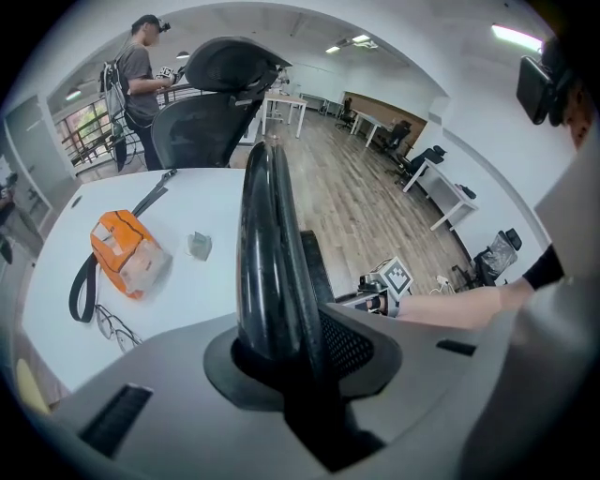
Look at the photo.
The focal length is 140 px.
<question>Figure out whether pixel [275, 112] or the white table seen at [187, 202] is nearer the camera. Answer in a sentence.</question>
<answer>Of the white table seen at [187, 202] and pixel [275, 112], the one in front from the camera's view is the white table seen at [187, 202].</answer>
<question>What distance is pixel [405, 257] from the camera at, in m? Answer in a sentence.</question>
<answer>Looking through the camera, pixel [405, 257] is about 1.4 m away.</answer>
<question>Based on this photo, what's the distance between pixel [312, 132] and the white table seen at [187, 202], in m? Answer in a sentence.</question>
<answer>The distance of pixel [312, 132] from the white table seen at [187, 202] is about 3.8 m.</answer>
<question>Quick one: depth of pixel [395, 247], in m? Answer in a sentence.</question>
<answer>In this image, the depth of pixel [395, 247] is roughly 1.5 m.</answer>
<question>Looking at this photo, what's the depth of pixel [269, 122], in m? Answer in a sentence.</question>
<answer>Relative to the camera, pixel [269, 122] sits at a depth of 3.1 m.</answer>
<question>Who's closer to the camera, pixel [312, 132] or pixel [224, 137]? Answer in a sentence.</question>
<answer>Measured from the camera, the closer of pixel [312, 132] and pixel [224, 137] is pixel [224, 137].</answer>
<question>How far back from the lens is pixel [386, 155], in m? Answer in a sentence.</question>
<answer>The photo places pixel [386, 155] at a depth of 3.5 m.</answer>
